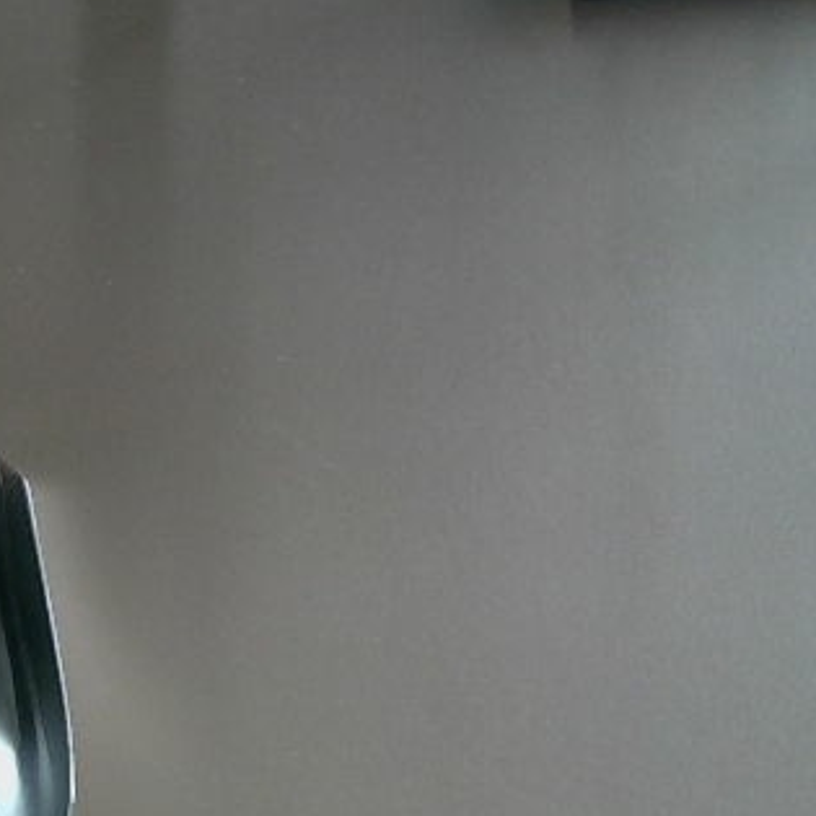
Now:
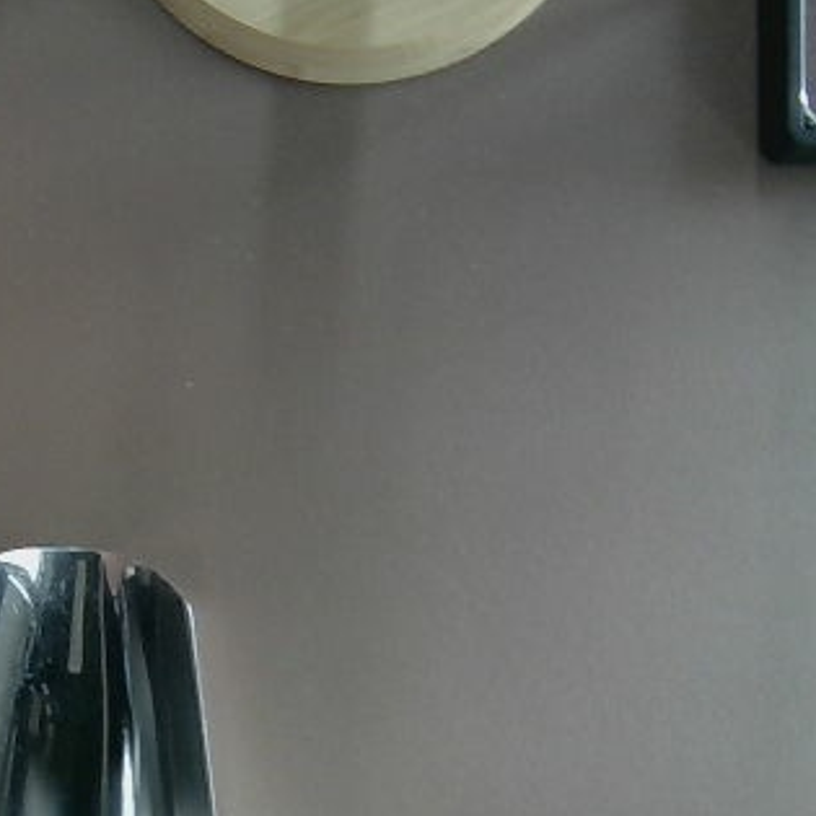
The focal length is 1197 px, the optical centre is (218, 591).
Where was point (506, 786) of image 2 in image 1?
[366, 644]
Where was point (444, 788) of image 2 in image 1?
[305, 651]
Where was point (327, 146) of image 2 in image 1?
[137, 19]
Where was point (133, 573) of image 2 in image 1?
out of view
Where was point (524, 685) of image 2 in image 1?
[376, 541]
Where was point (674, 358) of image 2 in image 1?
[501, 202]
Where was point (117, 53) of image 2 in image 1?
out of view
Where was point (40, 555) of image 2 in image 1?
out of view
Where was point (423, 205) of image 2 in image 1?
[237, 70]
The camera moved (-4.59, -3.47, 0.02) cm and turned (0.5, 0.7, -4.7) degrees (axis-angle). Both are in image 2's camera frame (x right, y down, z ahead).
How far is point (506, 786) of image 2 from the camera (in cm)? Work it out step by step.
Same point in image 1: (366, 644)
Lens distortion: small
With the camera's turn undone = (366, 644) rotated by (-0.5, -0.7, 4.7) degrees = (346, 666)
Disparity in x = 346 - 506 = -160 px
Pixels from centre = 346 - 218 = 128 px
Depth = (focal length * move right - pixels from centre * move ahead) / disparity = (1197 * (-4.59) - 128 * 0.02) / (-160) = (-5494.23 - 2.56) / (-160) = -5496.79 / (-160) = 34.4 cm
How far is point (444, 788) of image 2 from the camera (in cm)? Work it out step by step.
Same point in image 1: (305, 651)
Lens distortion: small
With the camera's turn undone = (305, 651) rotated by (-0.5, -0.7, 4.7) degrees = (285, 668)
Disparity in x = 285 - 444 = -159 px
Pixels from centre = 285 - 218 = 67 px
Depth = (focal length * move right - pixels from centre * move ahead) / disparity = (1197 * (-4.59) - 67 * 0.02) / (-159) = (-5494.23 - 1.34) / (-159) = -5495.57 / (-159) = 34.6 cm
